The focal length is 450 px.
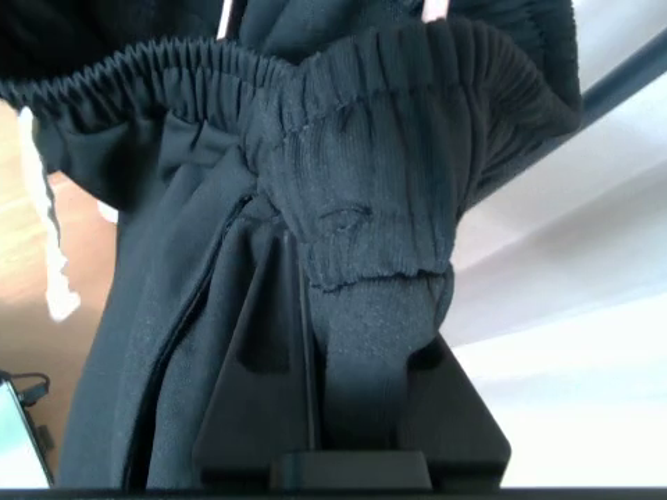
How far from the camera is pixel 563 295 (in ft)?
2.340

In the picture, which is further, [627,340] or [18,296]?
[18,296]

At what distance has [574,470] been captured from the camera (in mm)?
948

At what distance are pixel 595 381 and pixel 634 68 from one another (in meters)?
0.525

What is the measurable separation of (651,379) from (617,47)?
18.97 inches

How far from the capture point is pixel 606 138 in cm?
53.9

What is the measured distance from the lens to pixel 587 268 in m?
0.659

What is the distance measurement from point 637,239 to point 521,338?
30.2cm

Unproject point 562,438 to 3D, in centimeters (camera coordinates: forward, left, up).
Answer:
(92.0, -44.6, -37.1)

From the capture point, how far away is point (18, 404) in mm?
762

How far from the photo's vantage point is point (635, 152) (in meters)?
0.526

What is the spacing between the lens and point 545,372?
841 mm

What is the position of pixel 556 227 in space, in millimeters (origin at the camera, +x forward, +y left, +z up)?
(653, -307, 32)

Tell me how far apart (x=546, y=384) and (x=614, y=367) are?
154mm

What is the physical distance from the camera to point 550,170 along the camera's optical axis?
0.616m

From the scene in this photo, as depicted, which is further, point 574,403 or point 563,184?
point 574,403

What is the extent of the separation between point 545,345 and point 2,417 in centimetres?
96.9

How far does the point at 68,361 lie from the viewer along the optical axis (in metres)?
1.094

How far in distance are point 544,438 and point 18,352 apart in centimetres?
124.0

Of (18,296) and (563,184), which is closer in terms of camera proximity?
(563,184)

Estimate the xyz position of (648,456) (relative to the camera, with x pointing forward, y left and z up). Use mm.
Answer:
(786, -517, -342)
